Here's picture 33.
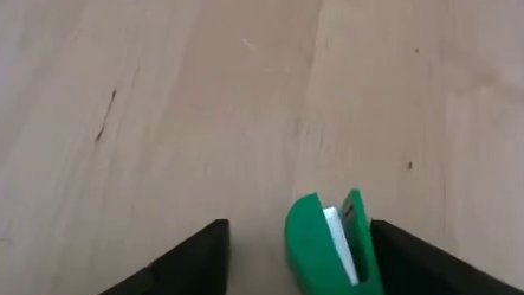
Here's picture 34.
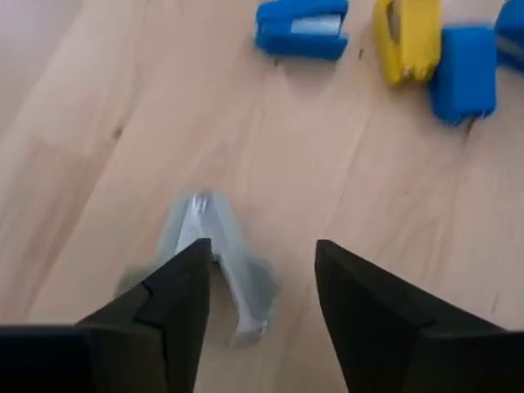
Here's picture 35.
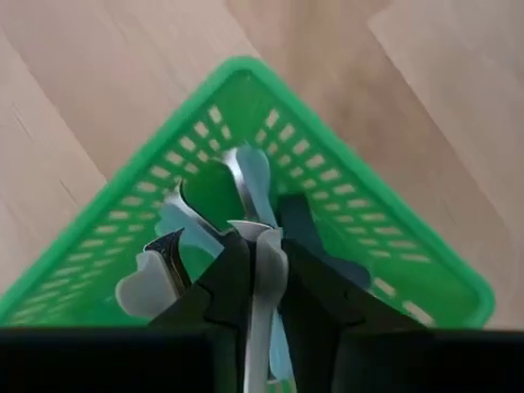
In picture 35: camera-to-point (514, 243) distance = 170 mm
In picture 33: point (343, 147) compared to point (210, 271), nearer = point (210, 271)
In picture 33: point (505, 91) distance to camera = 137 mm
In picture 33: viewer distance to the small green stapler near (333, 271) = 92 mm
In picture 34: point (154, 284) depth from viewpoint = 73 mm
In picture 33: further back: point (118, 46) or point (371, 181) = point (118, 46)
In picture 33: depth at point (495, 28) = 151 mm
